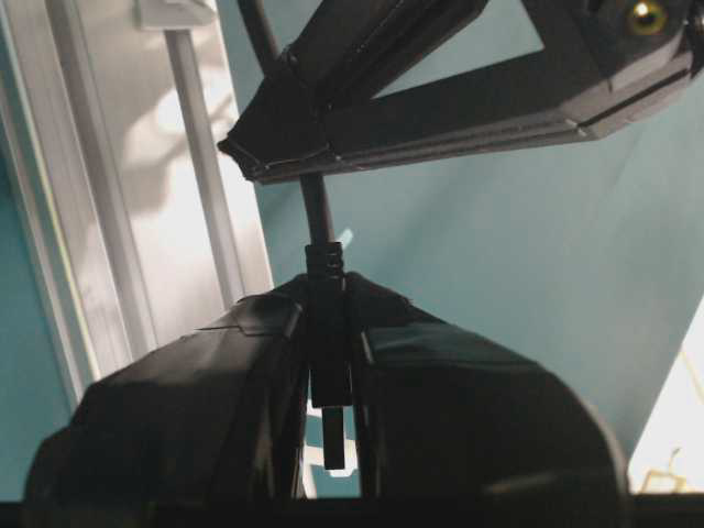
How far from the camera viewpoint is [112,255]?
7.10 inches

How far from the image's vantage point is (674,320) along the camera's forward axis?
44.1cm

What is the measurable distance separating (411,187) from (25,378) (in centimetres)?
16.3

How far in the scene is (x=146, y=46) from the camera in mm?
184

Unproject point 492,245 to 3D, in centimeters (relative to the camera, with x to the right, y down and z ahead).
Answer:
(7.1, -0.6, 32.3)

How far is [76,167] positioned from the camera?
0.173 m

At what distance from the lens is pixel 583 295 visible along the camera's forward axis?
0.373 meters

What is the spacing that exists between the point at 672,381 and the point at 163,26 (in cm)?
39.0

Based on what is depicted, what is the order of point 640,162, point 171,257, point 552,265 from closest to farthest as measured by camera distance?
point 171,257 < point 552,265 < point 640,162

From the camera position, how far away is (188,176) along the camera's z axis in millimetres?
193

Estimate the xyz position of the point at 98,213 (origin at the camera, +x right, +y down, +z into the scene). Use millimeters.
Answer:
(-61, -11, 177)

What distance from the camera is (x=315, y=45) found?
0.133 metres

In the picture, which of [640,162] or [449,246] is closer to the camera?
[449,246]

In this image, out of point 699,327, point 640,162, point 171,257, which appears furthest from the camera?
point 699,327

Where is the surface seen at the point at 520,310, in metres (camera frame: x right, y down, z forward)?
(0.088, 0.025, 0.339)

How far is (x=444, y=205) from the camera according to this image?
11.88 inches

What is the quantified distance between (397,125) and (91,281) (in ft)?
0.309

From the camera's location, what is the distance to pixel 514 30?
328 mm

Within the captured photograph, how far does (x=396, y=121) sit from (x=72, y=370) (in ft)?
0.396

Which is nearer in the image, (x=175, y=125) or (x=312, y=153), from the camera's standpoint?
(x=312, y=153)

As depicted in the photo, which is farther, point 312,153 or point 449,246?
point 449,246

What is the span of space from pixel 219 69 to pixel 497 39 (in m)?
0.169
